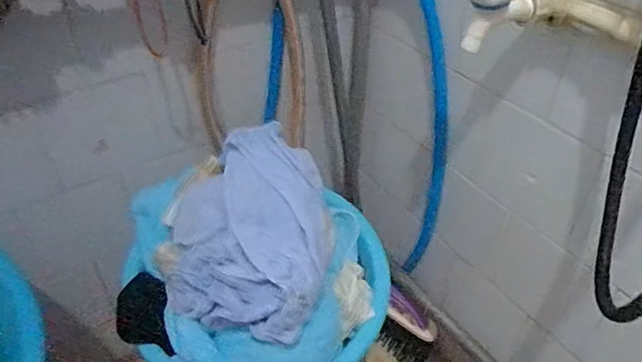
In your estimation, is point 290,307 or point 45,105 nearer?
point 290,307

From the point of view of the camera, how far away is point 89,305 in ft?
2.920

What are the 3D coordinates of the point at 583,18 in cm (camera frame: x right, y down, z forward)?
(25.1, -15.6, 50.2)

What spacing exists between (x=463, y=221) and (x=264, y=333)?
42.4cm

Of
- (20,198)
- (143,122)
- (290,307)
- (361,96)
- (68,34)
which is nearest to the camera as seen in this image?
(290,307)

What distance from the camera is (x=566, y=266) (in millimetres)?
675

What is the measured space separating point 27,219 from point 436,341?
734 millimetres

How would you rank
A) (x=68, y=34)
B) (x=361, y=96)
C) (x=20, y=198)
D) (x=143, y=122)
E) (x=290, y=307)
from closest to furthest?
1. (x=290, y=307)
2. (x=68, y=34)
3. (x=20, y=198)
4. (x=143, y=122)
5. (x=361, y=96)

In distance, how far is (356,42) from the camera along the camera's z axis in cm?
82.2

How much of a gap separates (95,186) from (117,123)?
0.115m

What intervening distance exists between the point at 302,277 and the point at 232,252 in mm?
78

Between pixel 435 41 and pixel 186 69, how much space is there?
0.345 meters

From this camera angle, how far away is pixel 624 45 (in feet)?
1.630

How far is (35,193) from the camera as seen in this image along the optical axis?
688 millimetres

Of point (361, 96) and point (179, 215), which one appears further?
point (361, 96)

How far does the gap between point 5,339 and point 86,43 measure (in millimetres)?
466

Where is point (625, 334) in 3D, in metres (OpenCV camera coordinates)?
(0.365, 0.184, 0.640)

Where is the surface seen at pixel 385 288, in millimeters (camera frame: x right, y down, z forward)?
(84, 141, 685)

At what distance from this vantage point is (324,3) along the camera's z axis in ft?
2.509

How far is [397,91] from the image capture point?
0.868 m

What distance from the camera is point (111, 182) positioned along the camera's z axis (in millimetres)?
794

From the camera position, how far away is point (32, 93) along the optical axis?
59.6cm

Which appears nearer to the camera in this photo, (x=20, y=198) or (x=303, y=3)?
(x=20, y=198)
